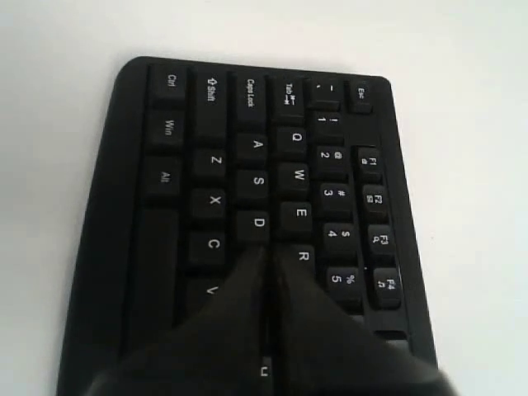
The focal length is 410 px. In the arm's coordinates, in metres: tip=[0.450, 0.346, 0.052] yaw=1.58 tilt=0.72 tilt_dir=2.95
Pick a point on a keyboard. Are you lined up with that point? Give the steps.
Keyboard: pixel (223, 158)
Where the gripper would land, going straight down: (238, 305)
Offset right in the image ~ -0.012 m
Offset up in the image ~ 0.061 m
Image right, in the arm's axes = (cos(yaw), sin(yaw)) = (cos(1.58), sin(1.58)) = (-0.009, 1.000)
Image up, in the arm's axes = (-sin(yaw), cos(yaw)) = (-1.000, -0.009)
Move = offset right * image right + offset up * image up = -0.012 * (-0.009, 1.000) + 0.061 * (-1.000, -0.009) = (-0.061, -0.013) m
Goal = tip + move = (0.450, 0.346) + (-0.061, -0.013) = (0.389, 0.333) m
Length of the move = sqrt((-0.061)**2 + (-0.013)**2) = 0.062 m
Lined up (within 0.02 m)? 0.062 >= 0.02, so no
